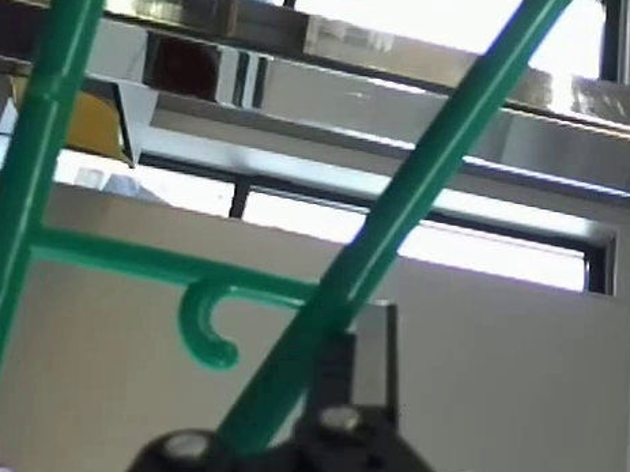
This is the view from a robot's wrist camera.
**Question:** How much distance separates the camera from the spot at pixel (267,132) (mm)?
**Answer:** 3903 millimeters.

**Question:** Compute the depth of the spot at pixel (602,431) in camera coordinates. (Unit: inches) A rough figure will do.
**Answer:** 137 inches.

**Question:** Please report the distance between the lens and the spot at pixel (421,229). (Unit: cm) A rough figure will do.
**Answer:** 408 centimeters.

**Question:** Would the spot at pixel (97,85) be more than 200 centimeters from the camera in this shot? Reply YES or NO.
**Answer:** YES.

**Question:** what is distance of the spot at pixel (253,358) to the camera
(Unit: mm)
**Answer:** 3490 millimeters.

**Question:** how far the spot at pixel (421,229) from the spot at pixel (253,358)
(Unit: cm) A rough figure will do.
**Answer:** 103 centimeters.

